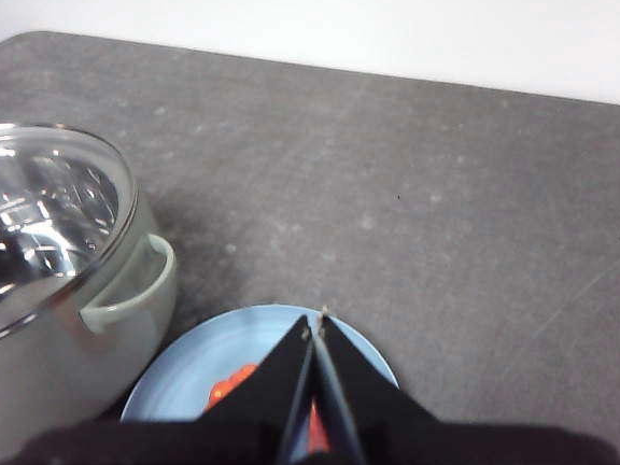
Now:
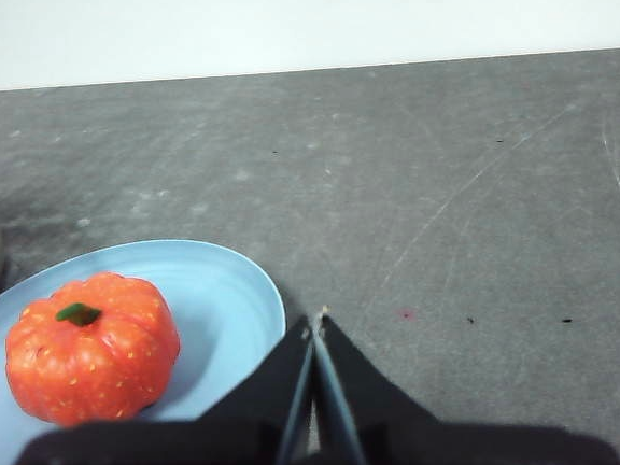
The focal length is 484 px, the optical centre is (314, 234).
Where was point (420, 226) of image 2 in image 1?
[529, 334]
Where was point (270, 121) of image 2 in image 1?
[396, 151]
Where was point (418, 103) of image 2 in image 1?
[547, 162]
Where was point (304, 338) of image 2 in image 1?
on the gripper
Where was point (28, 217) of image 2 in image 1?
[183, 230]
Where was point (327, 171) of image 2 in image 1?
[448, 237]
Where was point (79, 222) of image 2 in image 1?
[226, 247]
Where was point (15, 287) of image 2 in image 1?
[190, 331]
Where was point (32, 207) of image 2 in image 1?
[185, 217]
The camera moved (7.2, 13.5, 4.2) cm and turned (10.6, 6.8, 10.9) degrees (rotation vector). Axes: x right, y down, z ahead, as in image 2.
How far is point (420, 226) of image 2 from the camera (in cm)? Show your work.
Match in image 1: (529, 334)
Lens distortion: small
With the camera's turn undone = (529, 334) rotated by (-10.6, -6.8, -10.9) degrees = (495, 386)
Parallax in y = 386 - 226 = 160 px
Pixels from centre = 386 - 234 = 152 px
Depth = (focal length * move down - pixels from centre * move ahead) / parallax = (484 * 13.5 - 152 * 4.2) / 160 = (6534 - 638.4) / 160 = 5895.6 / 160 = 36.8 cm
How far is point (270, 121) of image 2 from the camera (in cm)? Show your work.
Match in image 1: (396, 151)
Lens distortion: small
With the camera's turn undone = (396, 151) rotated by (-10.6, -6.8, -10.9) degrees = (329, 233)
Parallax in y = 233 - 121 = 112 px
Pixels from centre = 233 - 234 = -1 px
Depth = (focal length * move down - pixels from centre * move ahead) / parallax = (484 * 13.5 - (-1) * 4.2) / 112 = (6534 - (-4.2)) / 112 = 6538.2 / 112 = 58.4 cm
